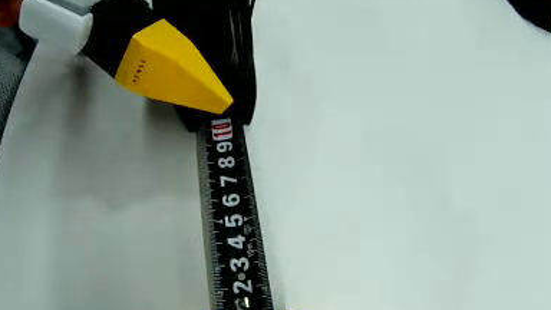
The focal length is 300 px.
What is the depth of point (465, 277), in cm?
12.2
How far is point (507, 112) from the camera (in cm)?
16.7
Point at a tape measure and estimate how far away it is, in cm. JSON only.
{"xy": [243, 306], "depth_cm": 10.6}
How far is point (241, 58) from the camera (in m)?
0.136
